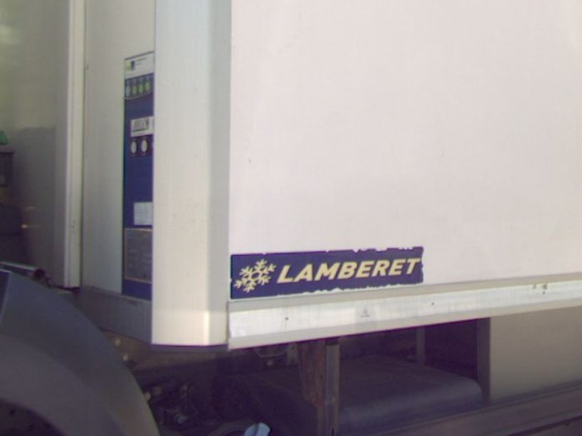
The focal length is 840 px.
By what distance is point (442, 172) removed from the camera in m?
2.24

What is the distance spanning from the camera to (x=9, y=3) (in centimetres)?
169

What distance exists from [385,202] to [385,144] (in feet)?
0.46

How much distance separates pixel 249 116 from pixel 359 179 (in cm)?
33

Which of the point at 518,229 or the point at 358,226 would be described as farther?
the point at 518,229

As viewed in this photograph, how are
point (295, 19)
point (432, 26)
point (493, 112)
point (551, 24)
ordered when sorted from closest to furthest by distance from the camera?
point (295, 19) → point (432, 26) → point (493, 112) → point (551, 24)

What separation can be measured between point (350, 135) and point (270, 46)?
0.31 meters

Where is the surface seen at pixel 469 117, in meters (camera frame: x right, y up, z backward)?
(0.47, 0.25, -2.16)

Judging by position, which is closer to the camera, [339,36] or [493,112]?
[339,36]

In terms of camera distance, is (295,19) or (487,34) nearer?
(295,19)

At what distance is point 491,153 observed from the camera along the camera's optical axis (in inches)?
89.0

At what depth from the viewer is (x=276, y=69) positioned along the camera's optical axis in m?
1.74

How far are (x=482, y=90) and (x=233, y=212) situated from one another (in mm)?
761

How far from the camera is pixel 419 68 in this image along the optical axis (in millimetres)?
2054

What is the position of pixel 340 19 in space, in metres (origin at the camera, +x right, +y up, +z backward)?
(0.12, 0.43, -1.91)

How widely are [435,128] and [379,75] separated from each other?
7.7 inches

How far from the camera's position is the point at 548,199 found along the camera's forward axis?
99.2 inches

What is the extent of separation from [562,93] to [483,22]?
1.29 feet

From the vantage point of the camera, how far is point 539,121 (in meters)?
2.46

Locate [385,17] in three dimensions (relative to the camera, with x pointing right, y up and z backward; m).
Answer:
(0.23, 0.46, -1.98)

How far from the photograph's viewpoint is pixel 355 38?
194 centimetres

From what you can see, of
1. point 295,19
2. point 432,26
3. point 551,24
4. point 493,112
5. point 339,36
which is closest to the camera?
point 295,19

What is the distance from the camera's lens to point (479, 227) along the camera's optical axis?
7.39 feet
